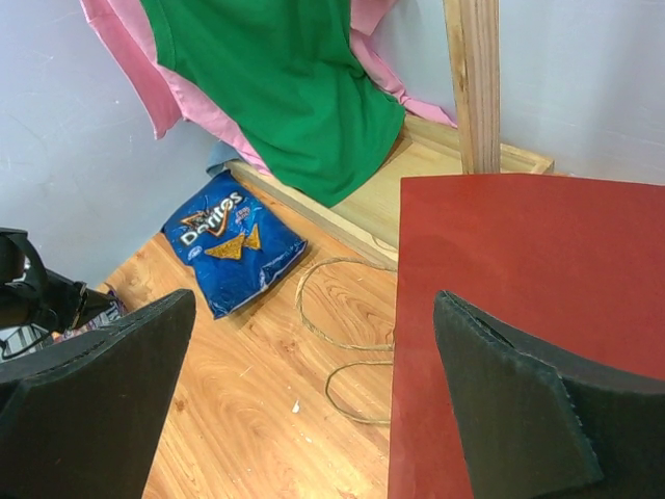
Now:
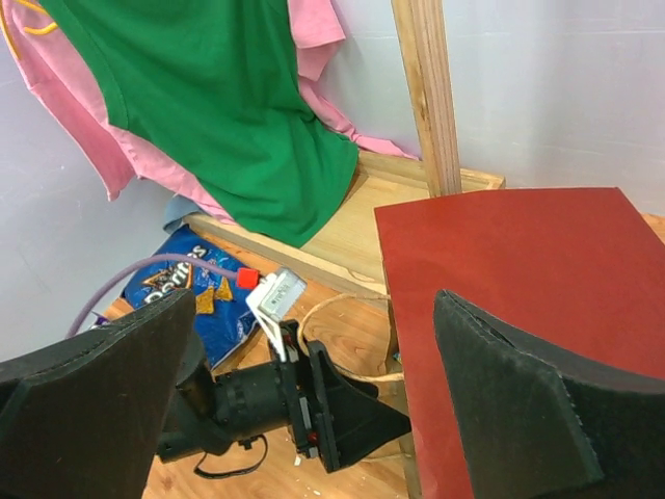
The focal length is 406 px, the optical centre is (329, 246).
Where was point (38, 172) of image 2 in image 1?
[95, 104]
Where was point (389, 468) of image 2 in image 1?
[378, 431]
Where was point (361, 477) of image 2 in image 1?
[351, 434]
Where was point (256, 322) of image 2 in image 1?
[277, 274]
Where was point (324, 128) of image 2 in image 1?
[373, 87]
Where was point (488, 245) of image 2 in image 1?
[510, 232]
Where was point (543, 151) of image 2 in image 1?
[602, 136]
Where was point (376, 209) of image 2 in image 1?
[403, 179]
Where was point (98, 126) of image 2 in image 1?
[149, 64]
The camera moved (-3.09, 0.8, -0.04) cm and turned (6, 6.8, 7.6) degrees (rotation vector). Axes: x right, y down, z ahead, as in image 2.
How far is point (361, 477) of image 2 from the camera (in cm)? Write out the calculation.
Same point in image 1: (351, 434)
Lens distortion: small
Without the rotation = (351, 434) rotated by (-6, -6.8, -7.6) degrees = (332, 486)
Shift in x = 332 - 361 = -29 px
Pixels from centre = 332 - 329 = 3 px
Depth = (focal length * move right - pixels from centre * move ahead) / shift = (406 * (-3.09) - 3 * (-0.04)) / (-29) = (-1254.54 - (-0.12)) / (-29) = -1254.42 / (-29) = 43.3 cm
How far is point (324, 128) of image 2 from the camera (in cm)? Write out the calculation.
Same point in image 1: (373, 87)
Lens distortion: small
Without the rotation = (373, 87) rotated by (-6, -6.8, -7.6) degrees = (306, 133)
Shift in x = 306 - 324 = -18 px
Pixels from centre = 306 - 329 = -23 px
Depth = (focal length * move right - pixels from centre * move ahead) / shift = (406 * (-3.09) - (-23) * (-0.04)) / (-18) = (-1254.54 - 0.92) / (-18) = -1255.46 / (-18) = 69.7 cm
